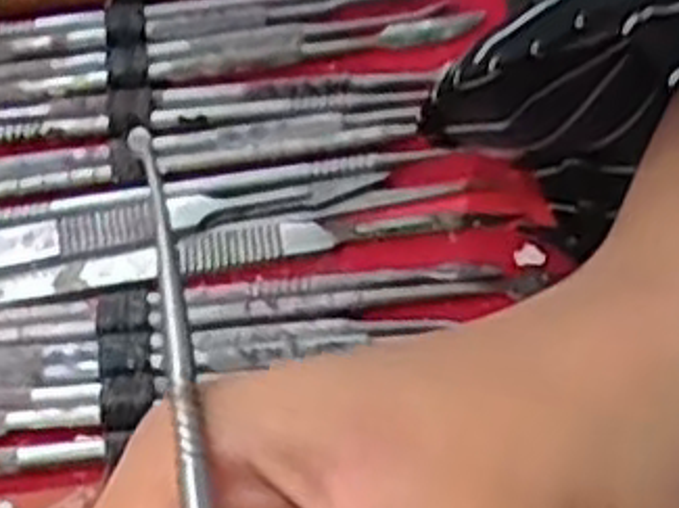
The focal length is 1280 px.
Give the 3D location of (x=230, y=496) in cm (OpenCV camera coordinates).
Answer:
(-1.4, 3.2, 17.1)

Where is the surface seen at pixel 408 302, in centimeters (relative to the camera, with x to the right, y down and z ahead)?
(1.4, 1.0, 26.1)

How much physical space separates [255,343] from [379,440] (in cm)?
8.5

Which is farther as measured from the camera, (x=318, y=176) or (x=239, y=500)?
(x=318, y=176)

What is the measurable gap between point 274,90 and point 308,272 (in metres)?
0.051

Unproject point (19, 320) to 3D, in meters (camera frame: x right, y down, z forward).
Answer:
(-0.065, 0.013, 0.258)

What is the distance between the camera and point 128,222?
0.900 ft

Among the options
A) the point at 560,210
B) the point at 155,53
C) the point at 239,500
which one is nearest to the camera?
the point at 239,500

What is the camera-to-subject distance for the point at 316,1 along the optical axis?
0.996ft

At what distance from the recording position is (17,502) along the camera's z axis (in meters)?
0.221

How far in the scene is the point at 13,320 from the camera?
258 millimetres

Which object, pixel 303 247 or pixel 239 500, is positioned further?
pixel 303 247

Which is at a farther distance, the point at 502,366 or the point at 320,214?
the point at 320,214

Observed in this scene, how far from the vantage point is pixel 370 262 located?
26.6 cm

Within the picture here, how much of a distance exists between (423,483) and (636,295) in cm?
4.8

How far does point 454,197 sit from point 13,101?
0.103 m

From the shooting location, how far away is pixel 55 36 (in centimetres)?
29.7

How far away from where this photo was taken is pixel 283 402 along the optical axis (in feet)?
0.577

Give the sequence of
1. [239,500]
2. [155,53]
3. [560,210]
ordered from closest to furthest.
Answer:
[239,500] → [560,210] → [155,53]

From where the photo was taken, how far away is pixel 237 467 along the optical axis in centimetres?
17.2

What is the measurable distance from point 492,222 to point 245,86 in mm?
66

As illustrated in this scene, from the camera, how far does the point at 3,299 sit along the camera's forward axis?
0.264 m

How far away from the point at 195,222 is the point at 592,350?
12.1 centimetres
